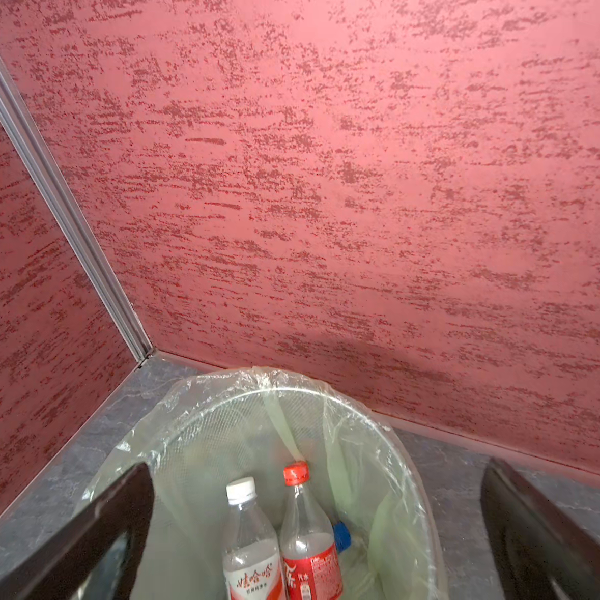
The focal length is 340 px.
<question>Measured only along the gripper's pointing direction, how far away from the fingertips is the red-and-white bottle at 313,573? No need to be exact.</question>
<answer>14 cm</answer>
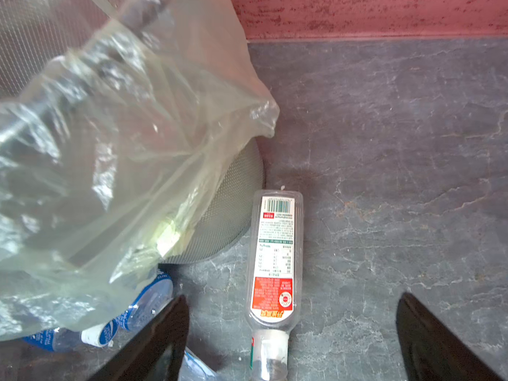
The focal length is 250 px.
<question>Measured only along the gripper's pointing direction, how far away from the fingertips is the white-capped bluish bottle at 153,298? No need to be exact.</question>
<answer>13 cm</answer>
